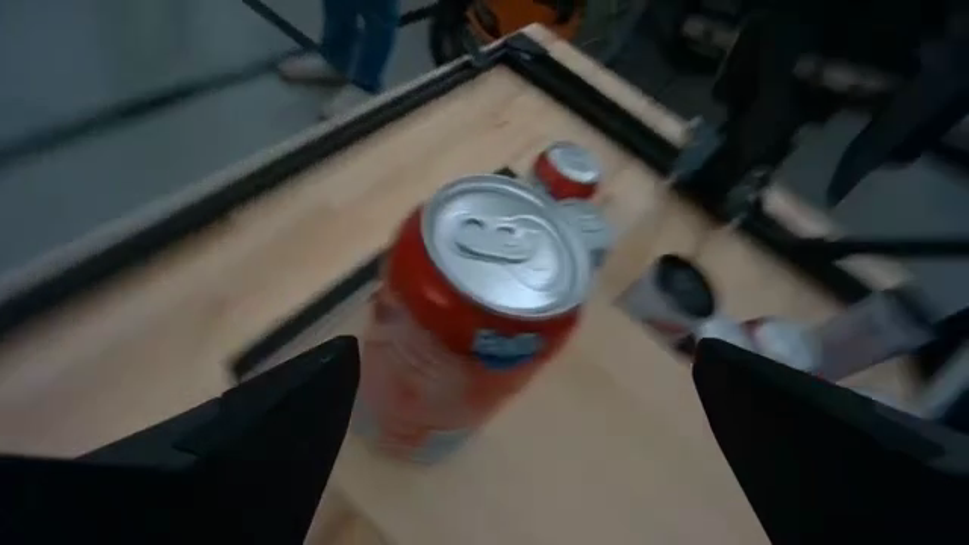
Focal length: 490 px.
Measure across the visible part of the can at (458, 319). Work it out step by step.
Actual span ≈ 5.8 cm
Edges: (388, 252), (525, 383)
Span in the image = √((525 − 388)² + (383 − 252)²) = 190 px
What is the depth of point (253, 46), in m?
1.840
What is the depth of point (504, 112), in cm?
66.9
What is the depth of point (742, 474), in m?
0.091
